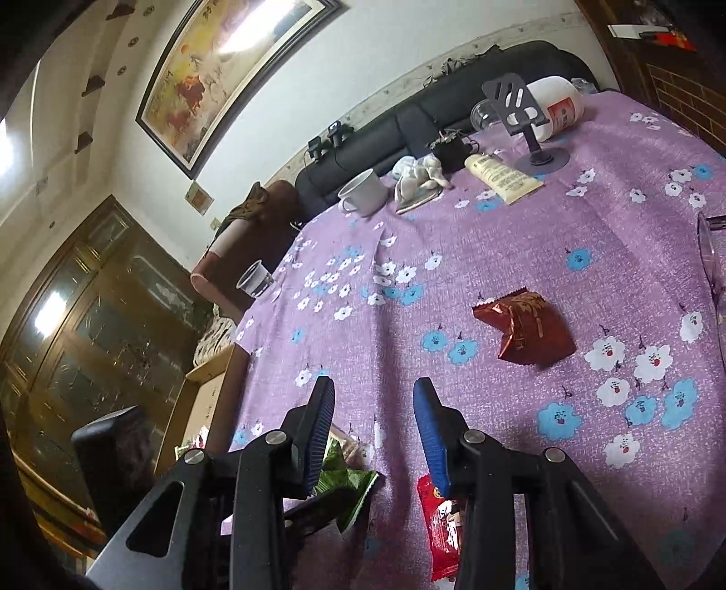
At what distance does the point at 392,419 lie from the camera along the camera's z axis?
0.649 feet

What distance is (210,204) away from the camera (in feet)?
7.09

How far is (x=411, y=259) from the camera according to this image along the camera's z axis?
312mm

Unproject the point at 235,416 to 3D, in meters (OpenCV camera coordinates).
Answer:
(-0.196, 0.151, 0.352)

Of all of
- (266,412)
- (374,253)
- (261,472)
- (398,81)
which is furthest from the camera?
(398,81)

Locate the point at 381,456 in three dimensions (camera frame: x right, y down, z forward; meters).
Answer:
(0.008, 0.103, 0.182)

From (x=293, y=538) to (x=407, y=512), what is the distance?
0.07m

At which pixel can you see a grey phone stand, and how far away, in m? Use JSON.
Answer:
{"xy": [526, 128], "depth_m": 0.251}

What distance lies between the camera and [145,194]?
2.16m

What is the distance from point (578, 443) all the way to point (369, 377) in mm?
177

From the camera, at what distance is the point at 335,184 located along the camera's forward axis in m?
1.50

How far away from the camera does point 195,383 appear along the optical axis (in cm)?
49.8

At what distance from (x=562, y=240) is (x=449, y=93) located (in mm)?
1295

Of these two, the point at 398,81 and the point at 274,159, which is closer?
the point at 398,81

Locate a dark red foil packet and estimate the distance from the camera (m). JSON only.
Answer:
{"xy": [521, 331], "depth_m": 0.145}

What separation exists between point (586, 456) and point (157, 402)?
338.3cm

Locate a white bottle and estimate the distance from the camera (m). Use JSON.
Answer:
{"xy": [558, 108], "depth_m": 0.237}

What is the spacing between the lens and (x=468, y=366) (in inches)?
7.40

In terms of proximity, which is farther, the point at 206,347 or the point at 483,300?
the point at 206,347

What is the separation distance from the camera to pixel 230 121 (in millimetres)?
1486

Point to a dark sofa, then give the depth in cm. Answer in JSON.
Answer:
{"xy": [408, 122], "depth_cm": 114.6}

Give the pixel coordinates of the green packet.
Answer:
(350, 481)
